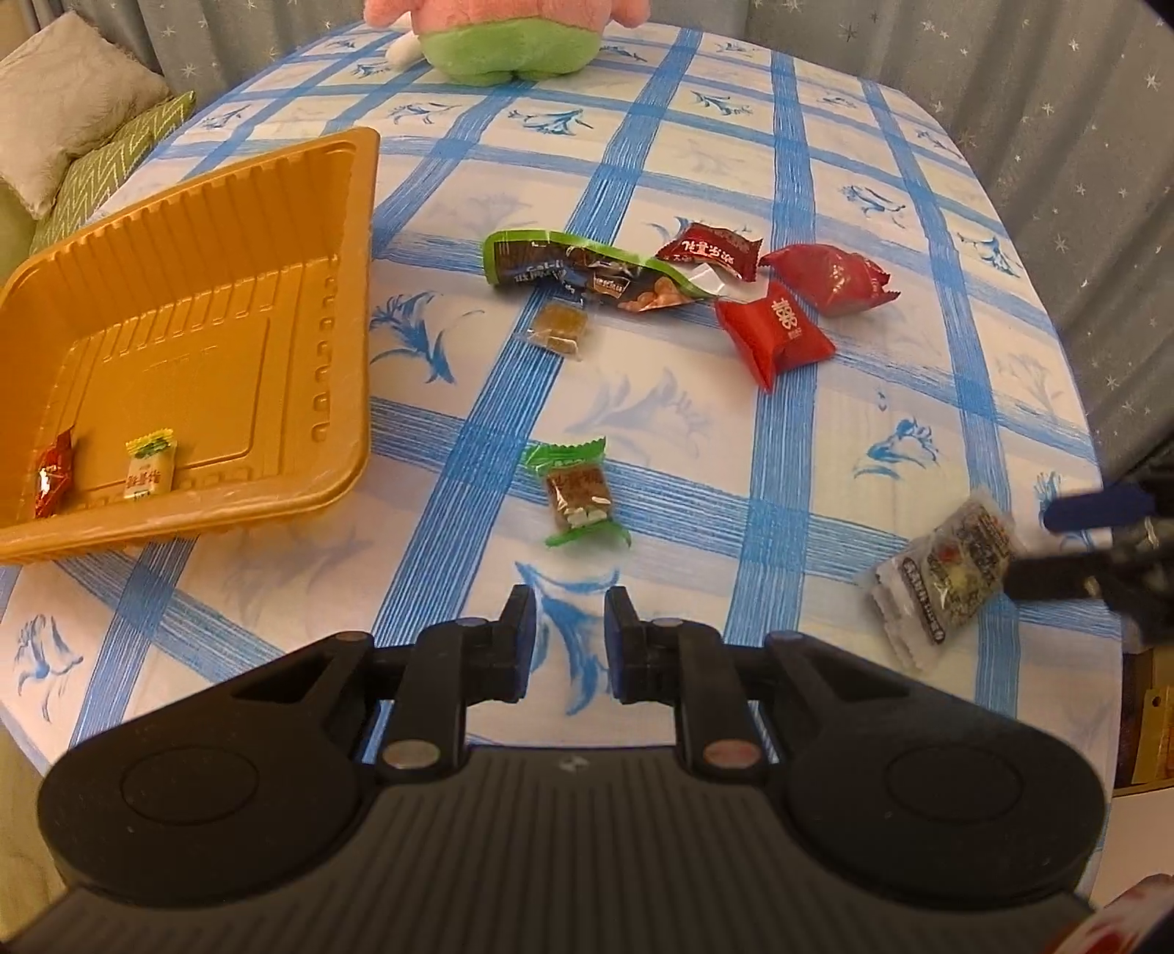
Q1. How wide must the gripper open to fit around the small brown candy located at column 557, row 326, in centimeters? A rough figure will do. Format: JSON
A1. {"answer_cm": 2}

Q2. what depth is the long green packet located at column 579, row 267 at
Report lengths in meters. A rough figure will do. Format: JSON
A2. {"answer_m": 0.24}

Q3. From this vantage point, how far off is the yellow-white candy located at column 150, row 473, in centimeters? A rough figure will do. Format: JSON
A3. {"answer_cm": 19}

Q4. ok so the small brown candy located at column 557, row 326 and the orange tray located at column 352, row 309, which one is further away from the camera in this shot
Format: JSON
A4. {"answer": "small brown candy"}

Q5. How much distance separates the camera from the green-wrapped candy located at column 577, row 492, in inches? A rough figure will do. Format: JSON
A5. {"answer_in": 8}

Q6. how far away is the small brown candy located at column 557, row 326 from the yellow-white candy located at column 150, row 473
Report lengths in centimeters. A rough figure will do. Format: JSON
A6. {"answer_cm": 20}

